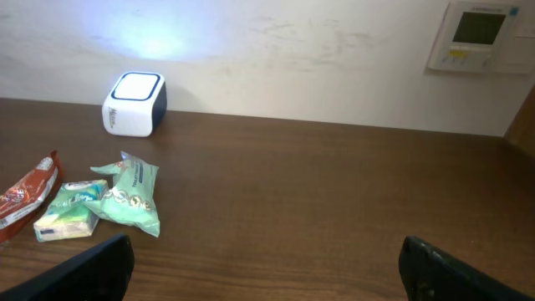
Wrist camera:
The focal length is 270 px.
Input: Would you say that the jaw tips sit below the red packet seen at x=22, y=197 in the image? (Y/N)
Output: Y.
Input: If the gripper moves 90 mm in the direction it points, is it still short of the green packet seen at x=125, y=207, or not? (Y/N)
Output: Y.
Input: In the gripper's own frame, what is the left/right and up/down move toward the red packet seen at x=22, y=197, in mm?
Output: 277 mm left; 106 mm down.
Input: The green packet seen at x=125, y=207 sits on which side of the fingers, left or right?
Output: Left.
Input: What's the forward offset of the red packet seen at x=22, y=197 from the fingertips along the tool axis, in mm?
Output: 181 mm.
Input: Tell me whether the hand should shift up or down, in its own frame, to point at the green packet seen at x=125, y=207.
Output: Down.
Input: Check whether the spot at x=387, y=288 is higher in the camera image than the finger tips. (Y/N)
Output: N.
